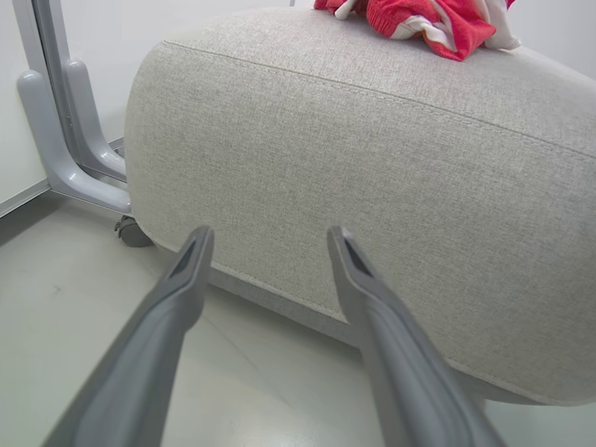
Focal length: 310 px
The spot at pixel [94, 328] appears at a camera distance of 0.380 m.
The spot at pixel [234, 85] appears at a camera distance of 0.241 m.
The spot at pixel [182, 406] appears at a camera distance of 0.337 m.
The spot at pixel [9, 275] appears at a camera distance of 0.407 m.
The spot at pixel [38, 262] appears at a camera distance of 0.434 m.
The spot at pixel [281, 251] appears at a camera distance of 0.295 m.
